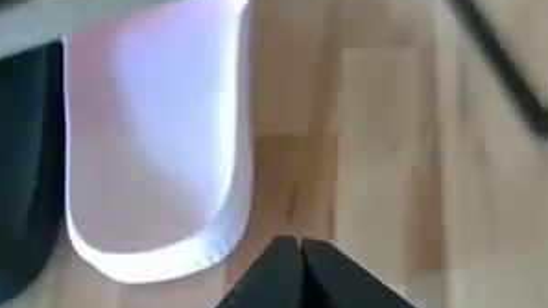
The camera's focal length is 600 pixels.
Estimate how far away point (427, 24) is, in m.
0.296
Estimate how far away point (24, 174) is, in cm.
25.5
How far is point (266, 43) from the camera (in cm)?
30.8
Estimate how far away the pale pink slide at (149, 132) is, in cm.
26.2
